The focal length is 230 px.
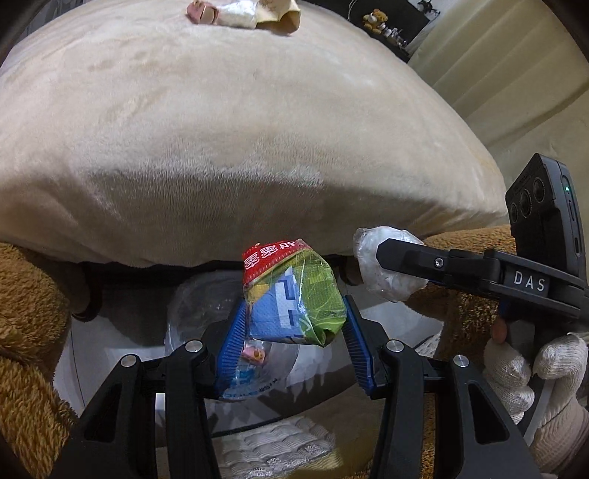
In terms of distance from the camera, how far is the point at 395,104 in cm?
24.4

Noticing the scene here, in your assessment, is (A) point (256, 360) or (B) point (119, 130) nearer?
(B) point (119, 130)

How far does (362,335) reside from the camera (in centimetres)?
8.3

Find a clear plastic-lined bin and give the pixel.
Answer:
(190,315)

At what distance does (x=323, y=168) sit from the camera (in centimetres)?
17.4

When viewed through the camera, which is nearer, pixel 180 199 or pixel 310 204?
pixel 180 199

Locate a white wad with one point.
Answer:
(239, 17)

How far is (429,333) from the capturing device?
75.7 cm

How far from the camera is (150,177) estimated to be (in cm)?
11.9

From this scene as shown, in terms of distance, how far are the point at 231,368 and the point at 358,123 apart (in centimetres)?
21.4

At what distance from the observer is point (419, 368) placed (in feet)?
0.19

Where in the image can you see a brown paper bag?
(283, 19)

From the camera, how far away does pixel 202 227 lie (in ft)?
0.58

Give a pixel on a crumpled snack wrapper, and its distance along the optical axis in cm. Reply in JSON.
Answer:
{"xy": [290, 295], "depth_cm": 10.6}

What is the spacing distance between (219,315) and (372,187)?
419 mm

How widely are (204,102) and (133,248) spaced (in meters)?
0.14

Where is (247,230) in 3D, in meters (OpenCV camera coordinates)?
(-0.042, -0.008, 0.203)

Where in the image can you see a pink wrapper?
(199,10)

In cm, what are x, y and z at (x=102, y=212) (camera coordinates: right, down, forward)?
(-13.2, -2.0, 11.8)

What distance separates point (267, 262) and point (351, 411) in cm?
38.6

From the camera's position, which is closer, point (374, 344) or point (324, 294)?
point (374, 344)

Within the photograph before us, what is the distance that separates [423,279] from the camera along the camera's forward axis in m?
0.13
